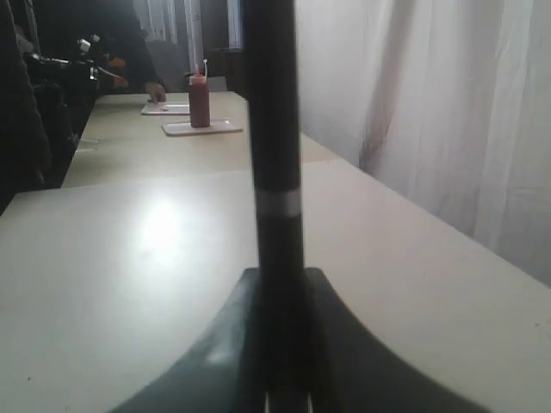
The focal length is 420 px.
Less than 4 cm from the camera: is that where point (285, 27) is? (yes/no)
No
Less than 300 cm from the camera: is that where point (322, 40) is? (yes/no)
Yes
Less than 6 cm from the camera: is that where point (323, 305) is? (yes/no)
No
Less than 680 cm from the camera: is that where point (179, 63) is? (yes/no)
Yes
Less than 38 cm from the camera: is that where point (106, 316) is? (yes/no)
No
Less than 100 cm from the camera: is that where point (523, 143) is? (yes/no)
Yes
